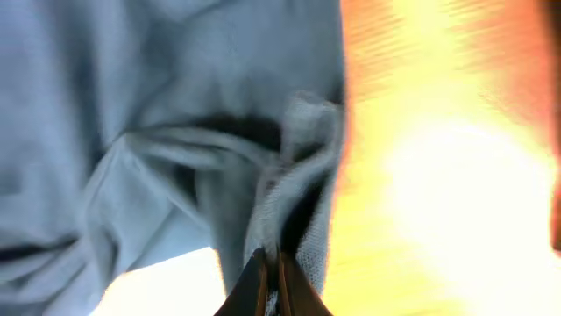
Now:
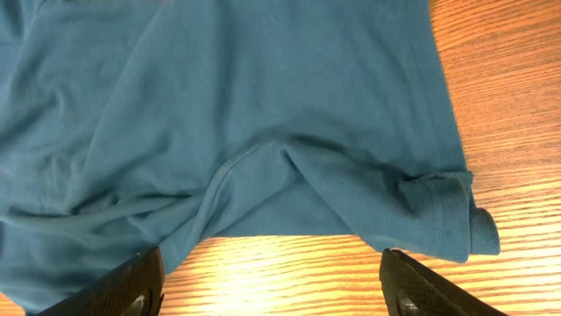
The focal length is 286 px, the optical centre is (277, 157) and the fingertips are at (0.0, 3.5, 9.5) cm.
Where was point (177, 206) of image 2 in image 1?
[64, 257]
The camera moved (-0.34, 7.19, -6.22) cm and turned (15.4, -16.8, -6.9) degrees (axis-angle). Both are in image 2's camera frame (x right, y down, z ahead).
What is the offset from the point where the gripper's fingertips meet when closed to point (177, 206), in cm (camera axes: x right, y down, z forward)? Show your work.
Match in image 1: (64, 257)
Lens distortion: small
Corrected for the turn = (64, 257) rotated by (-15.4, 16.8, 6.9) degrees = (144, 307)
Shift in y = 307 - 206 = 101 px
Pixels from centre = 307 - 157 = 150 px
Depth = (focal length * move down - pixels from centre * move ahead) / shift = (286 * 7.19 - 150 * (-6.22)) / 101 = (2056.34 - (-933)) / 101 = 2989.34 / 101 = 29.6 cm
Right of the camera: about -10.5 cm
Down from the camera: about 5.2 cm
From the fingertips = (right, down, depth) - fingertips = (-10.5, 5.2, 29.6) - (0.0, 3.5, 9.5) = (-10.5, 1.7, 20.1) cm
Between the fingers? no
